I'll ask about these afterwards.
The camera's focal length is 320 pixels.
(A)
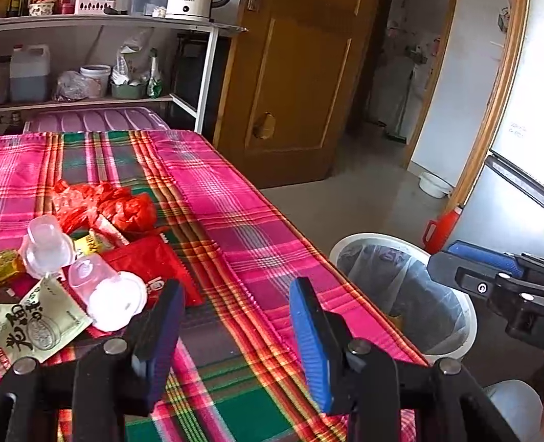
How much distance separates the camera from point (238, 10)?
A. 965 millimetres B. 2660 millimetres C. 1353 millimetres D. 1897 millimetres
A
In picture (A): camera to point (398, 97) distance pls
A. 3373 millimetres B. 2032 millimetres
A
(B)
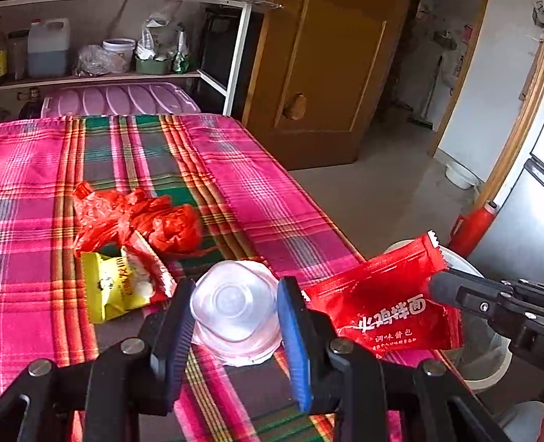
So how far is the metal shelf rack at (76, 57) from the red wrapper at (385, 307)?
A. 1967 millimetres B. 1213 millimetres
B
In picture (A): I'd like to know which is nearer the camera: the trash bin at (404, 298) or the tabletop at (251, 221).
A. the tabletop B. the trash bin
A
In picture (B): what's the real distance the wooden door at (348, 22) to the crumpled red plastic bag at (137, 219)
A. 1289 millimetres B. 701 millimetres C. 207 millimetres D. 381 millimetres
A
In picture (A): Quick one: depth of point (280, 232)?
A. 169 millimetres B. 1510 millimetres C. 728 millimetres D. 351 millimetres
D
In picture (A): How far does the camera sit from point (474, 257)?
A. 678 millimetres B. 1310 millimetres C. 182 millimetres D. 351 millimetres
C
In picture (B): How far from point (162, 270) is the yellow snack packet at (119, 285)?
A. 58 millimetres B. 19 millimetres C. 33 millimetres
C
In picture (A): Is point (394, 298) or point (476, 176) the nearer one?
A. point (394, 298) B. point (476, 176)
A
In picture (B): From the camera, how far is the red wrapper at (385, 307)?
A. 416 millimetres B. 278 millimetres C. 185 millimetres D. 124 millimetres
C
